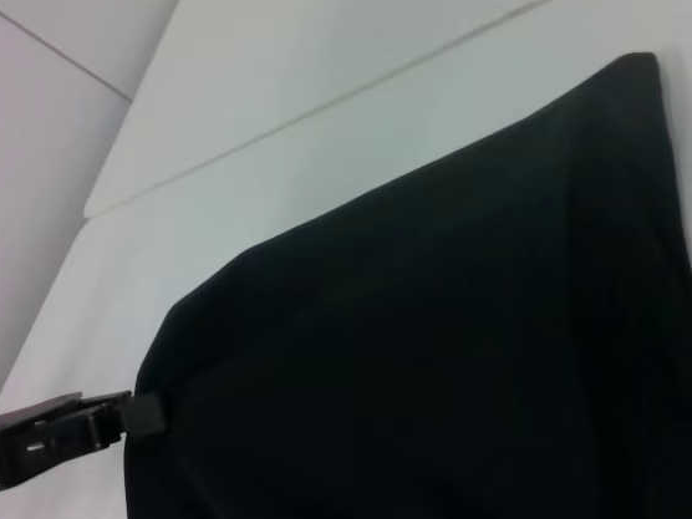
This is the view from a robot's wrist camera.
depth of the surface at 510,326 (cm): 28.5
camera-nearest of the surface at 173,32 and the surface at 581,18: surface at 581,18
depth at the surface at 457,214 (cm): 33.3
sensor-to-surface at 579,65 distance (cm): 35.3
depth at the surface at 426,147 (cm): 41.3
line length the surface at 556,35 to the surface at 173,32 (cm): 68.5
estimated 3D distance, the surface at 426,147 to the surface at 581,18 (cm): 10.1
